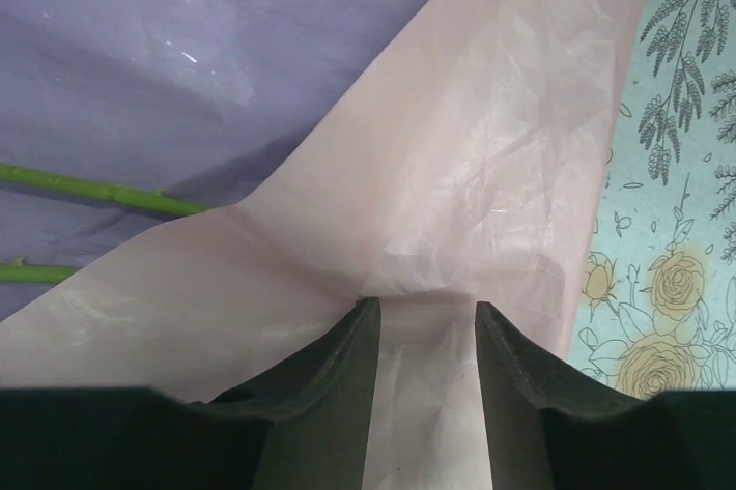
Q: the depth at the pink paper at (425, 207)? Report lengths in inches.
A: 5.7 in
